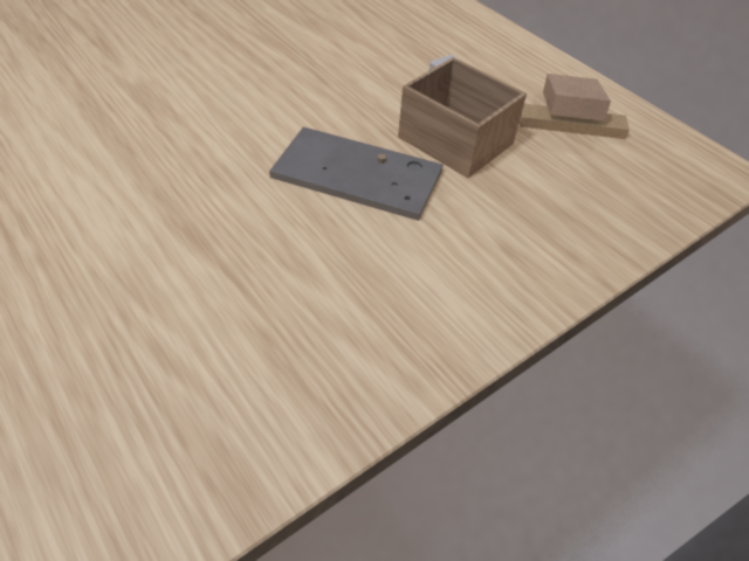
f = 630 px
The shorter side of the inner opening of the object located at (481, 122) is 83 millimetres.
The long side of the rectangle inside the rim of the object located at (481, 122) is 97 millimetres.
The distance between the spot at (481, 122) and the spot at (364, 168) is 135 millimetres.
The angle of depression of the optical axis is 49 degrees.
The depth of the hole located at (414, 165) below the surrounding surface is 5 millimetres.
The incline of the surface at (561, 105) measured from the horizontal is 75 degrees.
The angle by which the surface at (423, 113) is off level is 90 degrees.
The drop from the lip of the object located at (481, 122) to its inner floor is 65 millimetres.
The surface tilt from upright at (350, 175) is 90 degrees.
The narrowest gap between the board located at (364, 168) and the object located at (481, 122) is 11 millimetres.
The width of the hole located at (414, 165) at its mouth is 18 millimetres.
